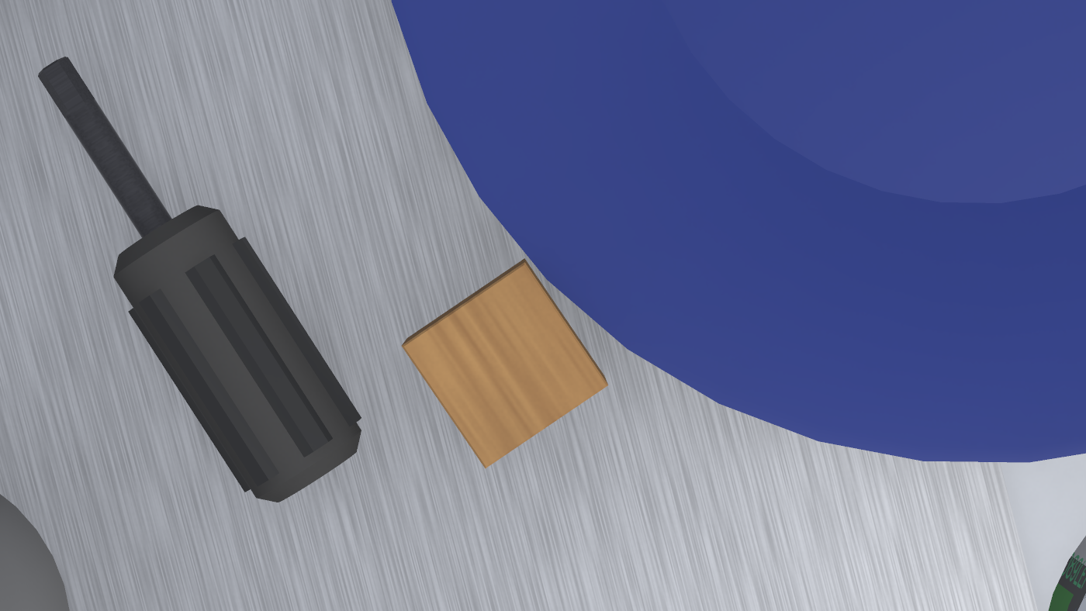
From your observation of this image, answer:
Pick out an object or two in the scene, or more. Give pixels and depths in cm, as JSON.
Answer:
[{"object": "block", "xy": [504, 363], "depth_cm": 55.0}]

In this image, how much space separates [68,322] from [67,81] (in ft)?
0.163

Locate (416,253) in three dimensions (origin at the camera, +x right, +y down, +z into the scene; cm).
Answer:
(-2.5, -1.0, 57.7)

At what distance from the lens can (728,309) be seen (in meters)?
0.564

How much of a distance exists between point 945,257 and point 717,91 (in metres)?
0.055

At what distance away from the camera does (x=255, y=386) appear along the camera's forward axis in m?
0.553

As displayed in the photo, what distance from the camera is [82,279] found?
1.893ft

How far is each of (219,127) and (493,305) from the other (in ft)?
0.229

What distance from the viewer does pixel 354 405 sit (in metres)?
0.578

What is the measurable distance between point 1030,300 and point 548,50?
0.105 meters

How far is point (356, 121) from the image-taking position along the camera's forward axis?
0.576 meters

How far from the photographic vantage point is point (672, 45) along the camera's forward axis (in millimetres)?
571

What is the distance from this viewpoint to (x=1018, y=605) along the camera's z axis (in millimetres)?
581

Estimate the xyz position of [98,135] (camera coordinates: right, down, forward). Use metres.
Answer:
(-0.085, -0.033, 0.559)

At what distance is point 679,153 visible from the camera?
568 millimetres
